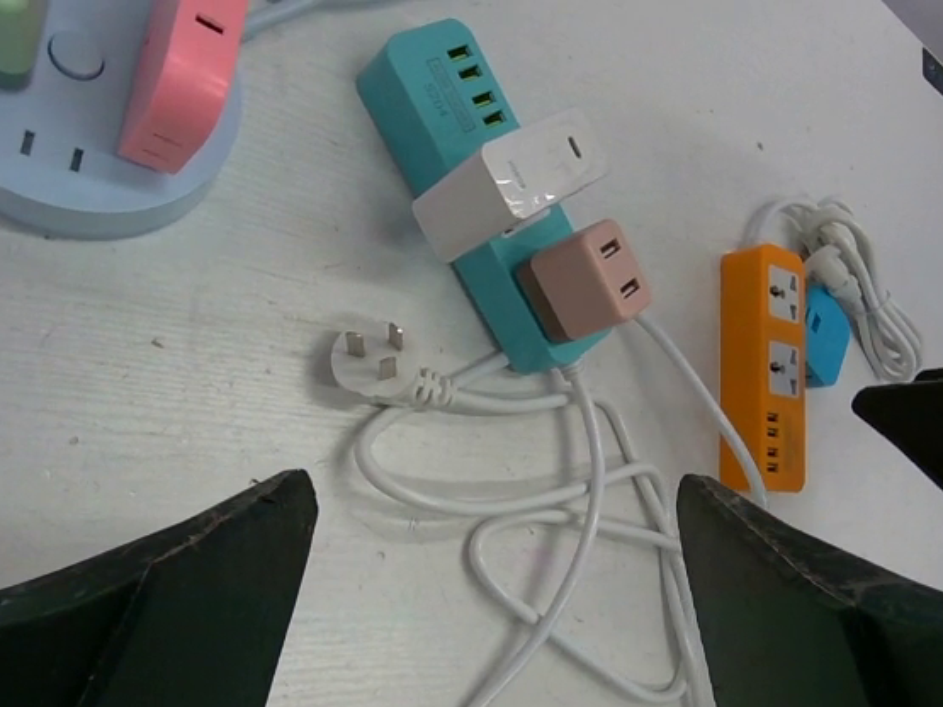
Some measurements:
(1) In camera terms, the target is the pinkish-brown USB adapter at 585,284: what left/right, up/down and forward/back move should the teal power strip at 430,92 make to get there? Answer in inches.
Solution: Right 2.5 inches, down 3.3 inches and back 0.4 inches.
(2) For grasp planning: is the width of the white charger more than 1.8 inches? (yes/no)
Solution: No.
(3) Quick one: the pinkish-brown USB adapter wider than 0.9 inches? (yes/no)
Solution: Yes.
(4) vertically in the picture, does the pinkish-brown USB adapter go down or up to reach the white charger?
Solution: Up.
